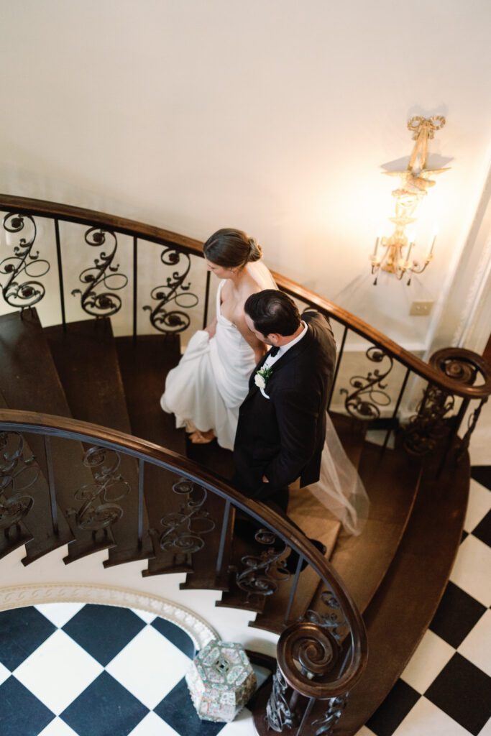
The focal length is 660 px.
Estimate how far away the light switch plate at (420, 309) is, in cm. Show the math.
Endpoints: (409, 309), (432, 308)
True size ≈ 16.4 cm
Size in the image = √((432 - 409)² + (309 - 308)²) = 23 px
Depth = focal length · true size / size in the image = 660 · 16.4 / 23 = 470.6 cm
